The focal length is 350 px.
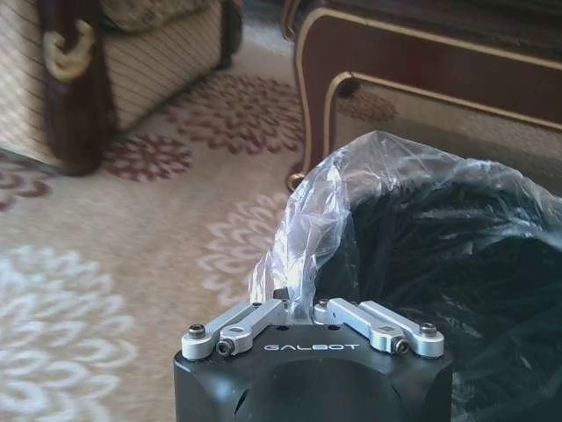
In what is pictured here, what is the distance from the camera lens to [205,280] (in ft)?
2.085

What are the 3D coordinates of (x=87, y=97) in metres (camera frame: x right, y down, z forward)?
(-0.401, -0.245, 0.707)

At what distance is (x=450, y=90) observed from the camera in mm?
622

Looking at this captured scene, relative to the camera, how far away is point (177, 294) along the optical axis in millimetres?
605

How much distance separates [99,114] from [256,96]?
24.62 inches

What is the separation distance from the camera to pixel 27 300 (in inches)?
21.88

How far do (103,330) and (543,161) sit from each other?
4.706 feet

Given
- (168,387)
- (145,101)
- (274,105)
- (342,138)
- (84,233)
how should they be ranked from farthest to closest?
(274,105), (342,138), (145,101), (84,233), (168,387)

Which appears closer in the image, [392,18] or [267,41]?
[392,18]

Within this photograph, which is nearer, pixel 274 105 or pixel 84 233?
pixel 84 233

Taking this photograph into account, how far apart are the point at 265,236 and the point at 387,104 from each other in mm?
938

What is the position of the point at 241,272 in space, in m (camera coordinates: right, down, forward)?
(-0.078, 0.109, 0.659)

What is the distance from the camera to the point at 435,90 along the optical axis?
0.628m

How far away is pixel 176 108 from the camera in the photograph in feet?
3.621

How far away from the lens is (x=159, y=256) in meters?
0.661

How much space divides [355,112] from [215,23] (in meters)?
0.583

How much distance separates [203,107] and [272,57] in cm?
63.7

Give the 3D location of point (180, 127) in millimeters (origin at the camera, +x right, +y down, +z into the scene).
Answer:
(-299, -260, 1017)

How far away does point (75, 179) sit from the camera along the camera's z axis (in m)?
0.784

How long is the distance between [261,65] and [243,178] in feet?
2.714

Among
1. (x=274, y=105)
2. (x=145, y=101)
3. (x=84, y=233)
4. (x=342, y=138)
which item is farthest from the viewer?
(x=274, y=105)

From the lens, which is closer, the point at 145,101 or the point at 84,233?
the point at 84,233

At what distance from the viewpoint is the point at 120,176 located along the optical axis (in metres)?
0.819
